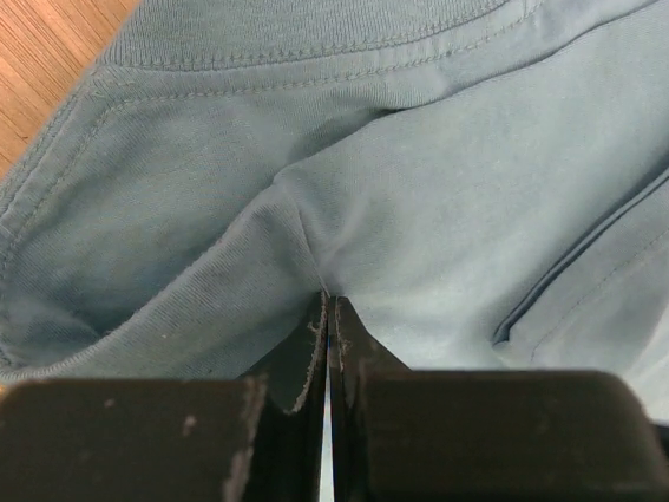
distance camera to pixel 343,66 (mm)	120
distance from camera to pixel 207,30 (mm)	109
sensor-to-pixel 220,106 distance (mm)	117
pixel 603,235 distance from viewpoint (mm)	176
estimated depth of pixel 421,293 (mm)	159
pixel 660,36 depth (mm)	148
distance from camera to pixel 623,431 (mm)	32
